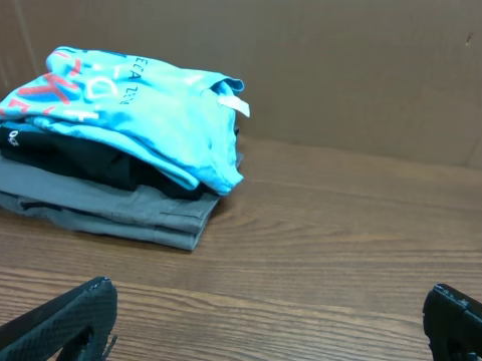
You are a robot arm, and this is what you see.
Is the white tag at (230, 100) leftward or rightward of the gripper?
left
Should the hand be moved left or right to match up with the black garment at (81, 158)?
left
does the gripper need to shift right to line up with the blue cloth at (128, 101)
No
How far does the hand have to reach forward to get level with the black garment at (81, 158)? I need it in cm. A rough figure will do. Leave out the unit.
23
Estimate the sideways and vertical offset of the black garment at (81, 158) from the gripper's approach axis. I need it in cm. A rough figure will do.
19 left, 5 down
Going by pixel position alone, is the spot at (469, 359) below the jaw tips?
Yes
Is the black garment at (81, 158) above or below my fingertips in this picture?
Above
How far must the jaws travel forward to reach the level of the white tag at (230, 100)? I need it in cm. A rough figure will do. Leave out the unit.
37
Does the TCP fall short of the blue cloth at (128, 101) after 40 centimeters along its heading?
No
